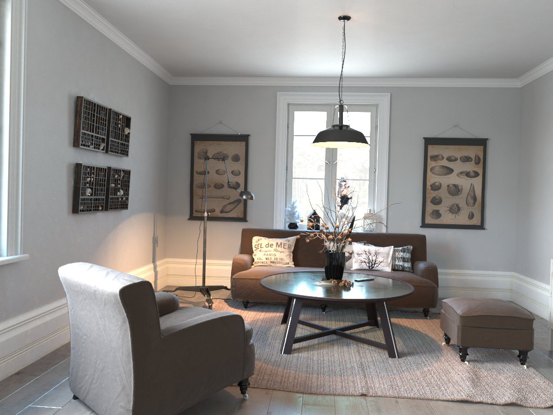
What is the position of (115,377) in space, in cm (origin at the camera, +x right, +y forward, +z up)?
(-80, 238, -86)

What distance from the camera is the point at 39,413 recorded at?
8.54 feet

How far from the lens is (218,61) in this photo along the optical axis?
5.49 meters

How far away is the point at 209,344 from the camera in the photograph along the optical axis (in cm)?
256

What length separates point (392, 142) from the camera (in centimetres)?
609

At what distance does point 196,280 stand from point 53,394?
3.47 metres

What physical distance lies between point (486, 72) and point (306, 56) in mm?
2197

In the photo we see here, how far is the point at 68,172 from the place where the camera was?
3.84m

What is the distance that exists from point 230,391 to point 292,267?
93.8 inches

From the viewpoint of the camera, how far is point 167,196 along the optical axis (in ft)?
20.9

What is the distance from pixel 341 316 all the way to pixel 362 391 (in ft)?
6.19

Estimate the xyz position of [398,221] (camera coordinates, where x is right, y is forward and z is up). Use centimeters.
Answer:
(156, 610, -22)

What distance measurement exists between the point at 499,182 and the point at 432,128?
41.8 inches

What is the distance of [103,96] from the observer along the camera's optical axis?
4432 mm

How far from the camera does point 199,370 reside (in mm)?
2517

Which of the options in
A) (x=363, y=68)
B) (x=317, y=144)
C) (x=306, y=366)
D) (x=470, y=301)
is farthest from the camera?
(x=363, y=68)

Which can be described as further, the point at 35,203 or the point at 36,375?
the point at 35,203

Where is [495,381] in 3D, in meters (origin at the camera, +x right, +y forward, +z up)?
(1.47, 3.21, -1.19)

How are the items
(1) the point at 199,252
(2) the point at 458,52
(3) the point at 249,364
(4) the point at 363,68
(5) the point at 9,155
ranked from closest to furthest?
(3) the point at 249,364
(5) the point at 9,155
(2) the point at 458,52
(4) the point at 363,68
(1) the point at 199,252

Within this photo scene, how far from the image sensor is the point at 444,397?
2.91 m

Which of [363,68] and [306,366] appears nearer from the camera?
[306,366]

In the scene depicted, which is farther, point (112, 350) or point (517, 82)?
point (517, 82)

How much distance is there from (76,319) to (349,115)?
4.42 meters
